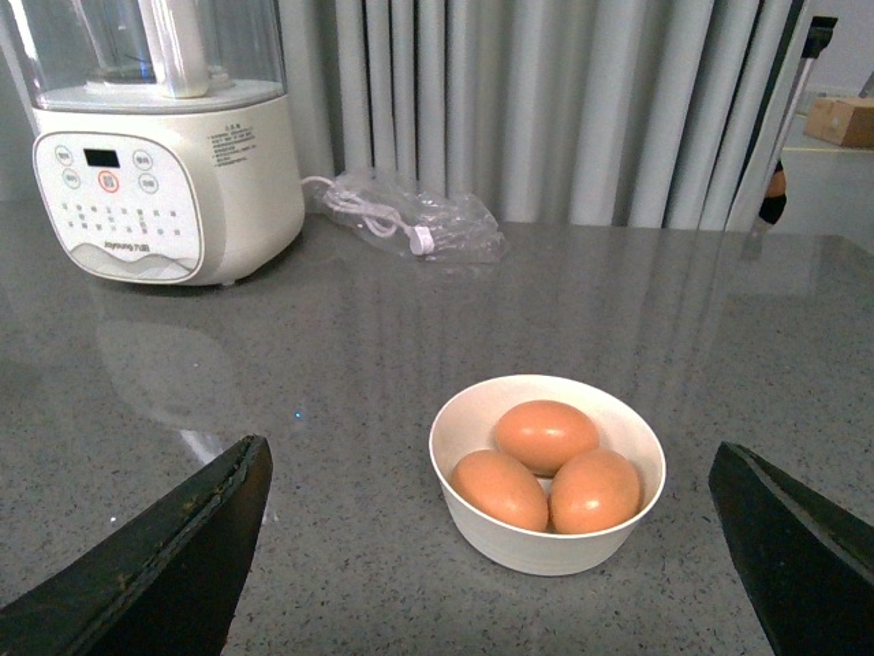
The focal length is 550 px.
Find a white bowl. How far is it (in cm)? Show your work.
Location: (462, 424)
Endpoints: (453, 396), (625, 537)
Apparent size = √((625 − 453)² + (537 − 396)²) = 222 px
Real size ≈ 11.5 cm
Depth = focal length × real size / apparent size = 550 × 11.5 / 222 = 28.5 cm
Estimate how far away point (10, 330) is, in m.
0.470
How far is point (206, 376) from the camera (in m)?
0.409
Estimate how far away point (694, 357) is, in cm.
43.4
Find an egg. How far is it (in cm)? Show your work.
Location: (489, 479)
Endpoints: (459, 463), (548, 513)
Apparent size = √((548 − 459)² + (513 − 463)²) = 102 px
Real size ≈ 5.0 cm
Depth = focal length × real size / apparent size = 550 × 5.0 / 102 = 27.0 cm
